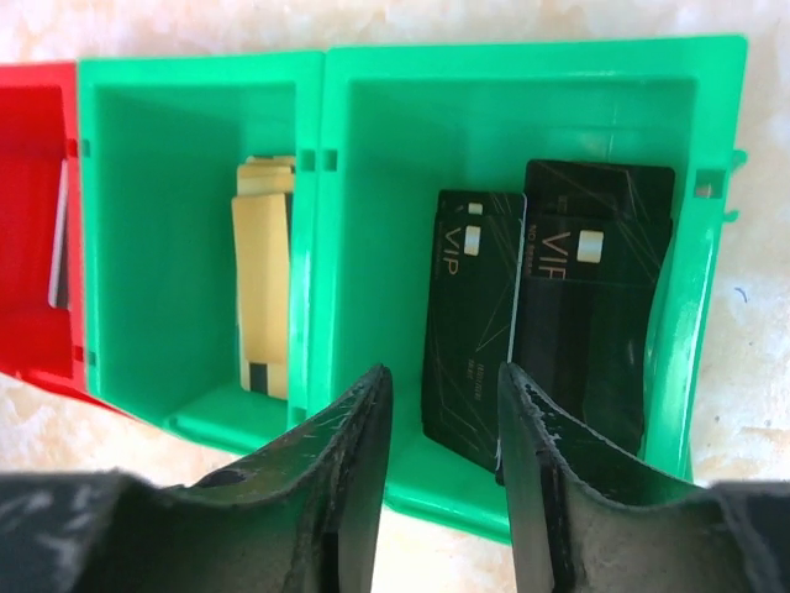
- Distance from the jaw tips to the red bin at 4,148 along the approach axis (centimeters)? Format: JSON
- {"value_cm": 16.5}
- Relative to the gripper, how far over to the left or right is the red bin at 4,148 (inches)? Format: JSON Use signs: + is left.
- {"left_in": 9.5}
